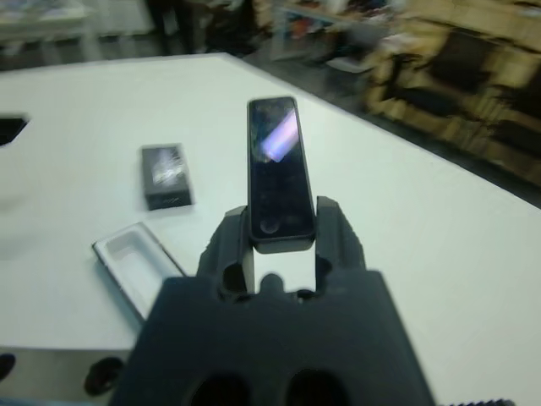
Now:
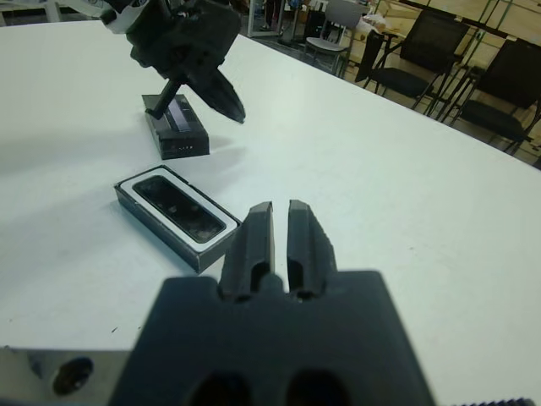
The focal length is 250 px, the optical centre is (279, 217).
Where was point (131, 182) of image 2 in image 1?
[106, 240]
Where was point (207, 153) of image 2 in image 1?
[192, 203]
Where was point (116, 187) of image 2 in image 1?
[92, 245]
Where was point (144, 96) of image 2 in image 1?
[143, 150]
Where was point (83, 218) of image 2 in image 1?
[62, 273]
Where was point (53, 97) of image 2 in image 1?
[65, 145]
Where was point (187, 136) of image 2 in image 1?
[171, 189]
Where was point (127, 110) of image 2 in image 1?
[128, 157]
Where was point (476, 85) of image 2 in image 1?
[512, 105]
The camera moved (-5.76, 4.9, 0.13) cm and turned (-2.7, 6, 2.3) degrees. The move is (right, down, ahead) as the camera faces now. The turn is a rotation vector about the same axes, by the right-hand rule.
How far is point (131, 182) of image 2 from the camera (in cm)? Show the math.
Match in image 1: (106, 240)
Lens distortion: small
With the camera's turn undone = (106, 240) rotated by (2.7, -6, -2.3) degrees = (66, 238)
Parallax in x = 66 - 131 = -65 px
Pixels from centre = 66 - 279 = -213 px
Depth = (focal length × move right - pixels from centre × move ahead) / parallax = (250 × (-5.76) - (-213) × 0.13) / (-65) = (-1440 - (-27.69)) / (-65) = -1412.31 / (-65) = 21.7 cm
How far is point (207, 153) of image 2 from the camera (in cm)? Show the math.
Match in image 1: (192, 203)
Lens distortion: small
With the camera's turn undone = (192, 203) rotated by (2.7, -6, -2.3) degrees = (160, 194)
Parallax in x = 160 - 207 = -47 px
Pixels from centre = 160 - 279 = -119 px
Depth = (focal length × move right - pixels from centre × move ahead) / parallax = (250 × (-5.76) - (-119) × 0.13) / (-47) = (-1440 - (-15.47)) / (-47) = -1424.53 / (-47) = 30.3 cm
